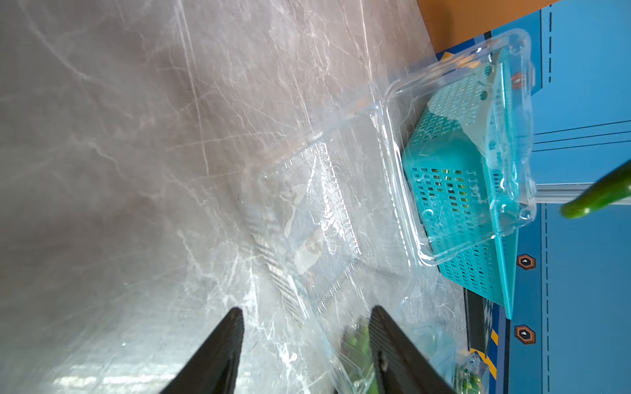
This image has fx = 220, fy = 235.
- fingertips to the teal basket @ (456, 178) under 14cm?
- No.
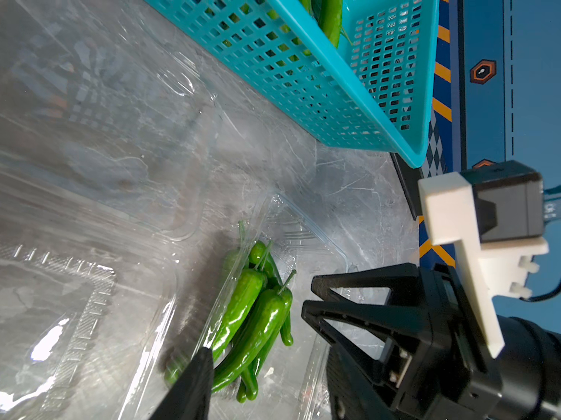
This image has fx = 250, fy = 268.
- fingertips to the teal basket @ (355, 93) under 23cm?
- Yes.
